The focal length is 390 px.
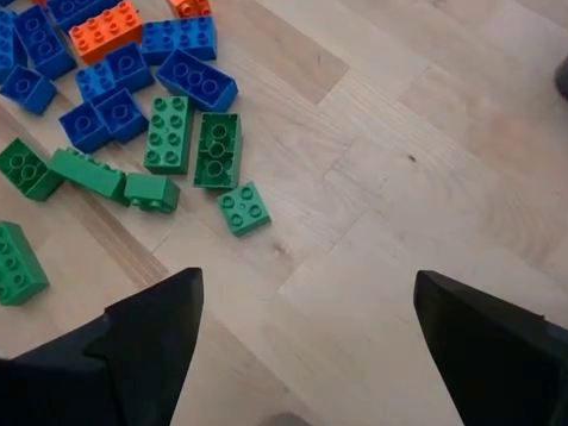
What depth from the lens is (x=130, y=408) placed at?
0.06 m

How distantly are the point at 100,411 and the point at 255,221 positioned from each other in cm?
24.3

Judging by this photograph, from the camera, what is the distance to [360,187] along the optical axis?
31.5cm

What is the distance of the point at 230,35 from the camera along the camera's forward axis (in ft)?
1.18

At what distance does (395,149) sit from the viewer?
320mm

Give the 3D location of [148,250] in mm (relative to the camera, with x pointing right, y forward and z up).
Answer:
(-113, 315, -31)

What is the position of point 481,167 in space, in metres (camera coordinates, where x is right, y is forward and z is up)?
(0.160, 0.311, 0.037)

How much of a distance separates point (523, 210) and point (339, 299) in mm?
160

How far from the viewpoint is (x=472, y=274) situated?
11.50 inches

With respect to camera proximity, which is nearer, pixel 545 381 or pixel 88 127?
pixel 545 381

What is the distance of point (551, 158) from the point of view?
309 mm

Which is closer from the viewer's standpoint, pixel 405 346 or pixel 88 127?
pixel 405 346

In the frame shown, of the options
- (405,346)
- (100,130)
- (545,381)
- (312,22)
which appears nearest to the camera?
(545,381)

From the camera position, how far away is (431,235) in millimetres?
301

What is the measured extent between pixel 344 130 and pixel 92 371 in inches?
11.83

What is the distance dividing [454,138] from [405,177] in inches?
2.11

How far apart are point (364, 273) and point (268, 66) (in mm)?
202

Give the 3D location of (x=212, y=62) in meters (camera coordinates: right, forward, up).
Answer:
(-0.066, 0.353, 0.139)

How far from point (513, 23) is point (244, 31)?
0.789 feet

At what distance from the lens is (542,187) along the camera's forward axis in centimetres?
30.4

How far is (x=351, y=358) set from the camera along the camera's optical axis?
11.19 inches

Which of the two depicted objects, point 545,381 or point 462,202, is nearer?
point 545,381

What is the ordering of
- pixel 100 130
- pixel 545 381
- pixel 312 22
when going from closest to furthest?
pixel 545 381, pixel 100 130, pixel 312 22
